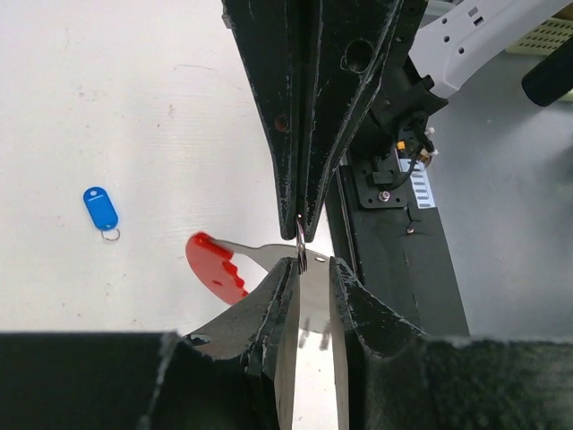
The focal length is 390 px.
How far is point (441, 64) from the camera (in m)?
0.37
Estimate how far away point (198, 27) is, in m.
0.50
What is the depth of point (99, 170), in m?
0.40
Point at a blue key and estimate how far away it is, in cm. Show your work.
Location: (101, 209)
Edges: (91, 187), (115, 240)
Size in pixels = √((115 - 91)² + (240 - 187)²) = 58 px
Physical size ≈ 6.0 cm
Distance from the camera = focal length · physical size / size in pixels = 390 · 6.0 / 58 = 40.3 cm
